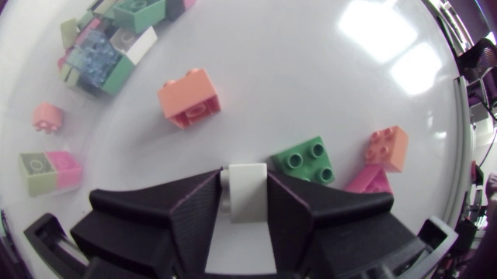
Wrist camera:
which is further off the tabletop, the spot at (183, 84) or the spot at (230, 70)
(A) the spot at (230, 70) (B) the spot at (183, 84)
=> B
